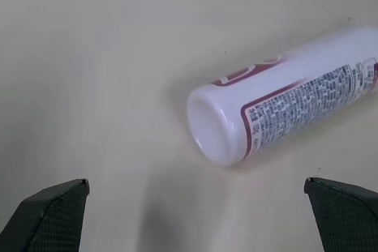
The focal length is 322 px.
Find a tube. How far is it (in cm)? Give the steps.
Pixel: (295, 95)
Edges: (291, 50), (325, 117)
Size in the image = sqrt((325 - 291)^2 + (117 - 50)^2) = 75 px
Physical size ≈ 3.8 cm
Depth = focal length * physical size / size in the image = 322 * 3.8 / 75 = 16.3 cm
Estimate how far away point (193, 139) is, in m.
0.171
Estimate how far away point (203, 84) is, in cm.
19.0
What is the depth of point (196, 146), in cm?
16.9
